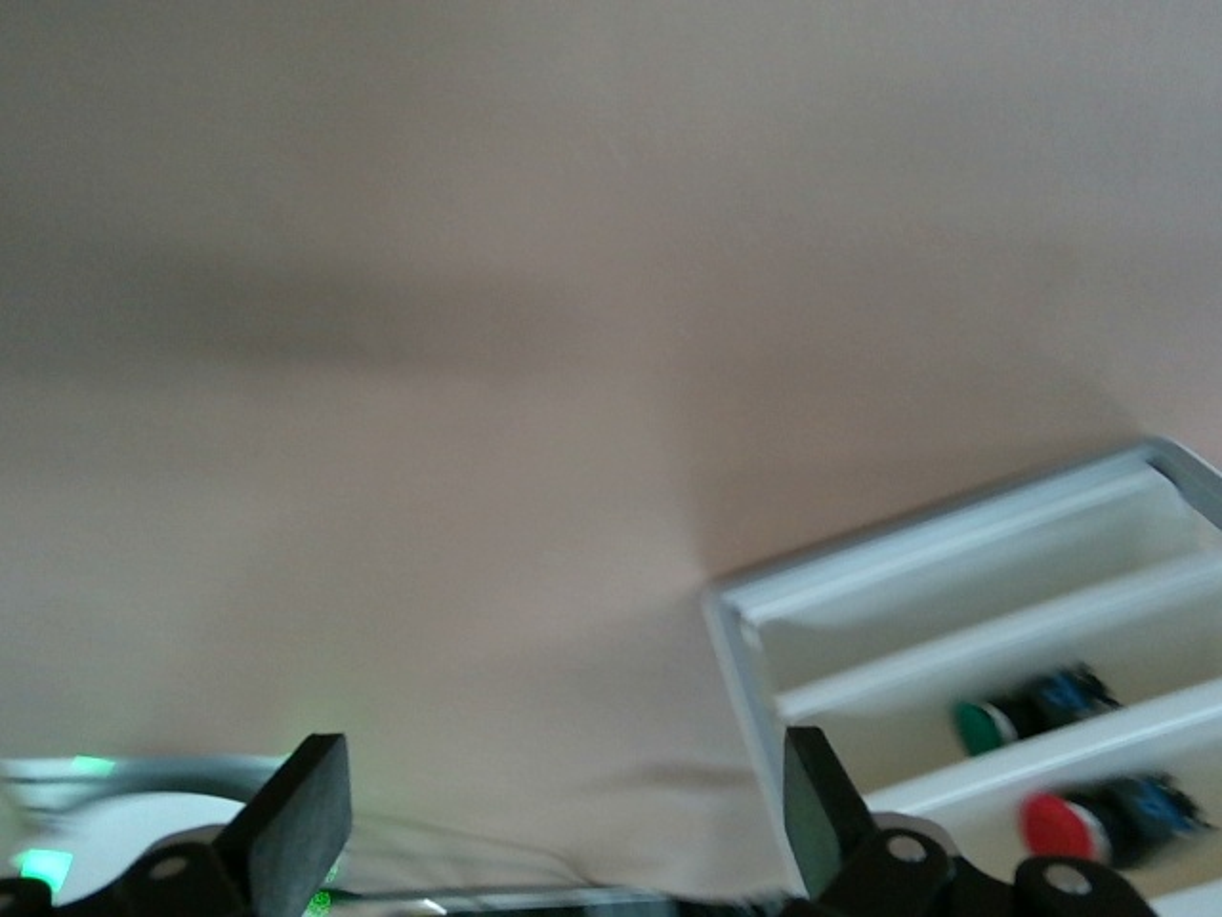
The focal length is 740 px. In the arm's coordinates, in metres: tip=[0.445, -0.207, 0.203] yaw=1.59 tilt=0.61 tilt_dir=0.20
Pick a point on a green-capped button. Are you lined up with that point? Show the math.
Green-capped button: pixel (1022, 717)
Where the gripper would land, going straight down: (530, 307)
Gap right in the image ≈ 0.247 m
Gap up in the image ≈ -0.216 m
Image right, in the arm's axes = (cos(yaw), sin(yaw)) = (cos(1.59), sin(1.59)) = (-0.019, 1.000)
Image up, in the arm's axes = (-sin(yaw), cos(yaw)) = (-1.000, -0.019)
Move = gap right × image right + gap up × image up = 0.247 × (-0.019, 1.000) + (-0.216) × (-1.000, -0.019) = (0.211, 0.251) m
New position = tip + move = (0.445, -0.207) + (0.211, 0.251) = (0.656, 0.044) m
Length of the move = √(0.211² + 0.251²) = 0.328 m
Lined up (within 0.02 m)? 0.328 ≥ 0.02, so no
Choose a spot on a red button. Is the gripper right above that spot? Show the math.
Red button: pixel (1087, 824)
Where the gripper would land, going straight down: (530, 307)
Gap right in the image ≈ 0.234 m
Gap up in the image ≈ -0.198 m
Image right, in the arm's axes = (cos(yaw), sin(yaw)) = (cos(1.59), sin(1.59)) = (-0.019, 1.000)
Image up, in the arm's axes = (-sin(yaw), cos(yaw)) = (-1.000, -0.019)
Move = gap right × image right + gap up × image up = 0.234 × (-0.019, 1.000) + (-0.198) × (-1.000, -0.019) = (0.194, 0.238) m
New position = tip + move = (0.445, -0.207) + (0.194, 0.238) = (0.639, 0.031) m
Length of the move = √(0.194² + 0.238²) = 0.307 m
Lined up (within 0.02 m)? 0.307 ≥ 0.02, so no
